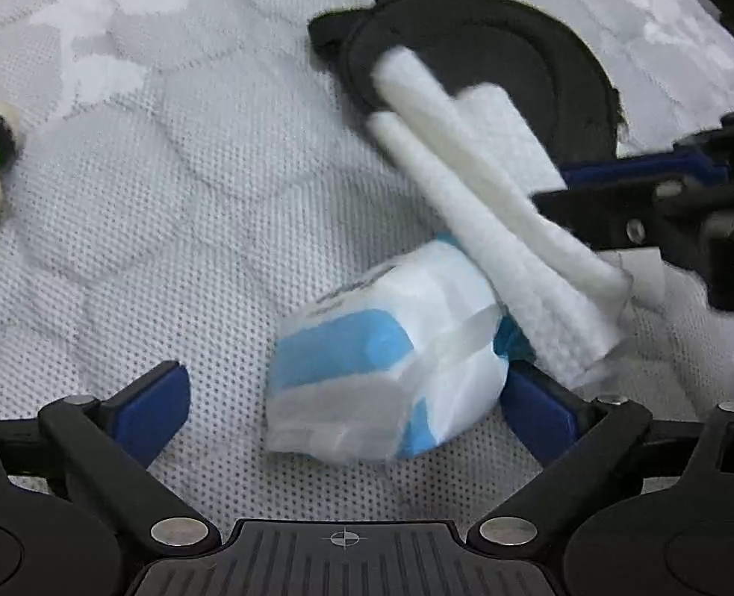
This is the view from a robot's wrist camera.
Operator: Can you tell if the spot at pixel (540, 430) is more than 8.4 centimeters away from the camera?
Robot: Yes
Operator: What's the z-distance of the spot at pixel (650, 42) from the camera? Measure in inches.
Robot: Approx. 13.5 inches
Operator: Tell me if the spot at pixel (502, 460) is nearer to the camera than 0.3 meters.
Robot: Yes
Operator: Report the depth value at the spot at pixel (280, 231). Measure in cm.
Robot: Approx. 21.6 centimeters
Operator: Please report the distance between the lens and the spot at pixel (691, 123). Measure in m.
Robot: Approx. 0.319 meters
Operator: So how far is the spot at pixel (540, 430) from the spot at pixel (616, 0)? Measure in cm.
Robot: Approx. 36.2 centimeters
